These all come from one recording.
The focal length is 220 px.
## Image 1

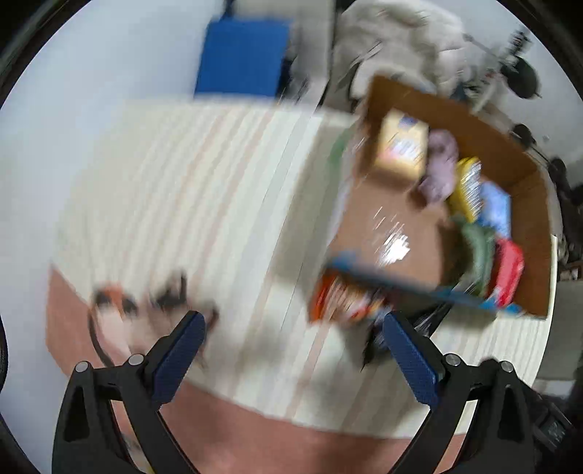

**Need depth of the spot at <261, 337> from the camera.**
~0.260 m

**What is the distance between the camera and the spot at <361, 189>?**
~0.281 m

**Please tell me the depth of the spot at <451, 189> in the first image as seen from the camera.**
~0.240 m

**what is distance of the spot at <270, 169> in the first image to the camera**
~0.303 m

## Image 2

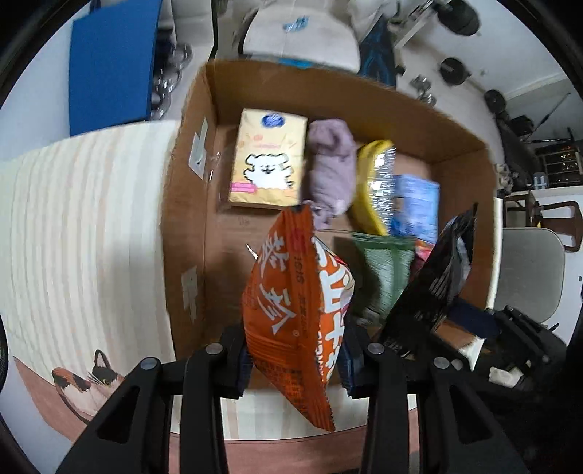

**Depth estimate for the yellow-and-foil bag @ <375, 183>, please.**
~0.226 m

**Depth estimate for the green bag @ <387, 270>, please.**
~0.217 m

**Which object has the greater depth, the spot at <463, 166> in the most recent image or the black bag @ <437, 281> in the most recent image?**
the spot at <463, 166> in the most recent image

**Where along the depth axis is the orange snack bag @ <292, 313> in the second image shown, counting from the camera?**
~0.068 m

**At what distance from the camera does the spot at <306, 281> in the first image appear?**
~0.271 m

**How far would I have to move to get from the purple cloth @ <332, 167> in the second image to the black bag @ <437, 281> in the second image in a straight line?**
~0.151 m

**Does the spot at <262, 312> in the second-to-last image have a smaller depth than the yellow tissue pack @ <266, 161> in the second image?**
no

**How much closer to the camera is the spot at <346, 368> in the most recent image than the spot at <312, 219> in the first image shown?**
0.215 m

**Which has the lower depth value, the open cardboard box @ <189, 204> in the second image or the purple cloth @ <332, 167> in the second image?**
the open cardboard box

